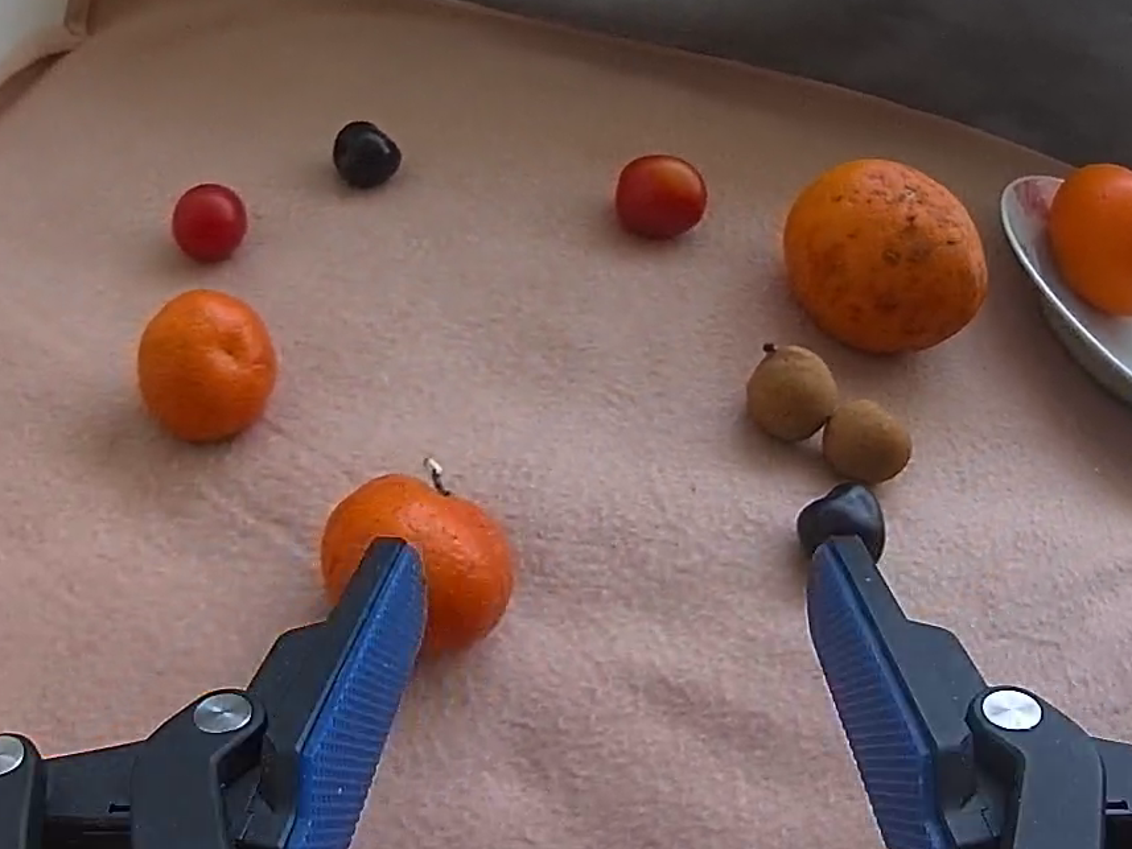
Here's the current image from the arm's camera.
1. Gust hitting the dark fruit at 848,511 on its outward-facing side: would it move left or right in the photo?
left
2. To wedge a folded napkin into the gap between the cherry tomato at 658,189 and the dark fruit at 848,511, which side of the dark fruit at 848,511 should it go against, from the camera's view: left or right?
left
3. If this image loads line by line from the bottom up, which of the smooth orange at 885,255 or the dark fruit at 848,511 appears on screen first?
the dark fruit
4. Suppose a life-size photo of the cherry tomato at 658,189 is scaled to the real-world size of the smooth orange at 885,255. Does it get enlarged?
yes
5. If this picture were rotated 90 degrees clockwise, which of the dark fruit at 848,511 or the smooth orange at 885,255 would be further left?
the dark fruit
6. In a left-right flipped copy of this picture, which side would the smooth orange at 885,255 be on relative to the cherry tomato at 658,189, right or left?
left
